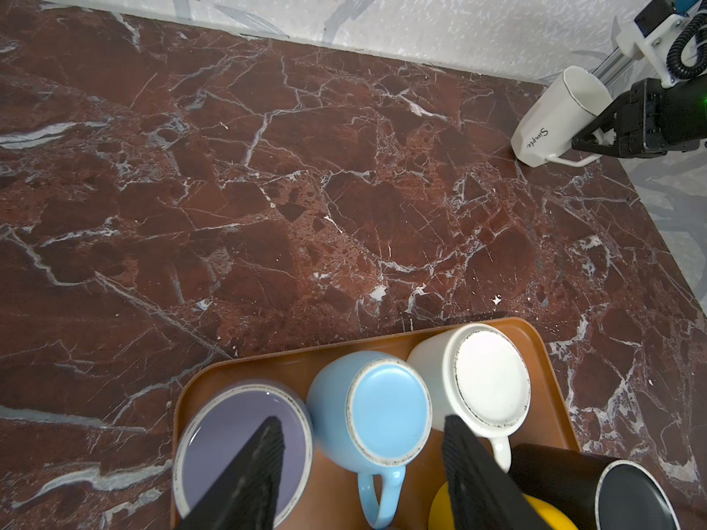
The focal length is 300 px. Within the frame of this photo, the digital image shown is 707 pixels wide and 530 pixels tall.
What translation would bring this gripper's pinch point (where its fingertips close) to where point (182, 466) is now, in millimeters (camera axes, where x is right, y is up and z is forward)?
(-94, -51, 70)

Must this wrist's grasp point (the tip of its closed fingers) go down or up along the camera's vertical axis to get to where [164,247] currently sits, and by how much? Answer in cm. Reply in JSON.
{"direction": "up", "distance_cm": 6.6}

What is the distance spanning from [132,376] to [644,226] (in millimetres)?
759

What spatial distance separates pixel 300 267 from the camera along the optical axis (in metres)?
0.318

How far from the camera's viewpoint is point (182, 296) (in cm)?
27.9

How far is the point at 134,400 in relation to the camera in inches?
9.51

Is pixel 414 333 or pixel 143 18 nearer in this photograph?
pixel 414 333

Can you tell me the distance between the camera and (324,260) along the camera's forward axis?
328mm

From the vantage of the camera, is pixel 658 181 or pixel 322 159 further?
pixel 658 181

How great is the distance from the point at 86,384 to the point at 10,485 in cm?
6.4

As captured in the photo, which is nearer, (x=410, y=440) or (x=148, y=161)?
(x=410, y=440)

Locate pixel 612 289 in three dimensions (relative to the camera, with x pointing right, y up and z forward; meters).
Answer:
(0.388, -0.034, 0.431)

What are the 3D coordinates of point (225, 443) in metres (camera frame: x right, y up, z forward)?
(-0.073, -0.095, 0.173)

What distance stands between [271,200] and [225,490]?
0.301 m

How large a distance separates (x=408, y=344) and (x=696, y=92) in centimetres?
35.9

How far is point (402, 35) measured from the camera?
498 mm

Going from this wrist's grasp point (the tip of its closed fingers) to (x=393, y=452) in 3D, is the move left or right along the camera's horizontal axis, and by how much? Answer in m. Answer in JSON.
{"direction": "right", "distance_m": 0.022}

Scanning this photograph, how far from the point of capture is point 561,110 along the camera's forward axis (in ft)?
1.270

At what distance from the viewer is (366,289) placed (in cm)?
32.8

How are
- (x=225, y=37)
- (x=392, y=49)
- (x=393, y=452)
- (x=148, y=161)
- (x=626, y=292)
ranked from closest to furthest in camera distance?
(x=393, y=452)
(x=148, y=161)
(x=225, y=37)
(x=626, y=292)
(x=392, y=49)

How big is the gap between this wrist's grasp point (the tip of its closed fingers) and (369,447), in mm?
94

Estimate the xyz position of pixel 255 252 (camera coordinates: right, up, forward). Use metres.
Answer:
(-0.101, 0.012, 0.311)

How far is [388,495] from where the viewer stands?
189 mm

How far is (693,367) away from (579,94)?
40.8cm

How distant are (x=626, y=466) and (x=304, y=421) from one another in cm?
24.6

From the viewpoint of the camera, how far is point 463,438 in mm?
79

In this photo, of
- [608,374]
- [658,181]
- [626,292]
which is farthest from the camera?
[658,181]
